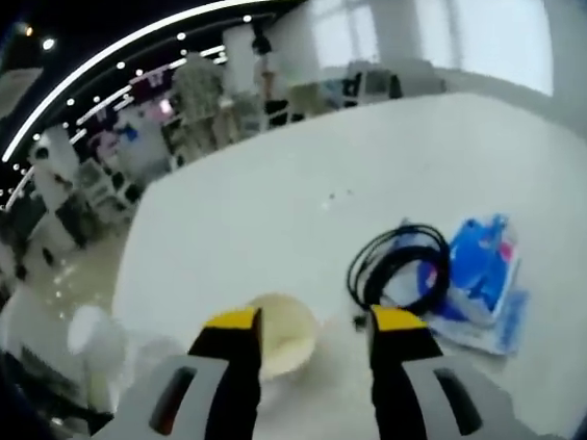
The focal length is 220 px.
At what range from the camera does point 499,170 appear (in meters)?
0.35

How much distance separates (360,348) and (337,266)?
11.5 cm

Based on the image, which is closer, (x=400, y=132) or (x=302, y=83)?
(x=400, y=132)

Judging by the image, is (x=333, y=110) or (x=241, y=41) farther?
(x=241, y=41)

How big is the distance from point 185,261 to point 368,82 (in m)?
2.23

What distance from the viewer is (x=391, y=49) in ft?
6.72

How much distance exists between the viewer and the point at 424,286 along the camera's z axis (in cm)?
20.7

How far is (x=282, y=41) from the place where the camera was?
4.10 meters

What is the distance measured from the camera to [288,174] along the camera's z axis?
0.52m

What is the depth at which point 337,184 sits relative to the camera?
1.431 ft

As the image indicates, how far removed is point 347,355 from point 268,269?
0.521 ft

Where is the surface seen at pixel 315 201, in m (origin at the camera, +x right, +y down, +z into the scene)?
(0.041, -0.035, 0.407)

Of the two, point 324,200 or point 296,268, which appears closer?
point 296,268

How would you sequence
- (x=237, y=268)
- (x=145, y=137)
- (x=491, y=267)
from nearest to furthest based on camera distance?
(x=491, y=267), (x=237, y=268), (x=145, y=137)

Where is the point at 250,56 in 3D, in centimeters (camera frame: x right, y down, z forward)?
(-109.2, -373.9, 402.8)

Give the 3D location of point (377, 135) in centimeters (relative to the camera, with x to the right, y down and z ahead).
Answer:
(25.3, -26.0, 61.1)

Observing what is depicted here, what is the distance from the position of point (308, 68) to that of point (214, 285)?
478.5cm

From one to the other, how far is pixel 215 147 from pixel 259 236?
238.7 cm

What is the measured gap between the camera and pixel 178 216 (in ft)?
1.58

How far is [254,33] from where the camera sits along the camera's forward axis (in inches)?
149.44

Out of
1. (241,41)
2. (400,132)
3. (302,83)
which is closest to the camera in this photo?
(400,132)

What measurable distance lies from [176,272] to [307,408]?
29.5 centimetres

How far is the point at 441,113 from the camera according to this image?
73.5 centimetres
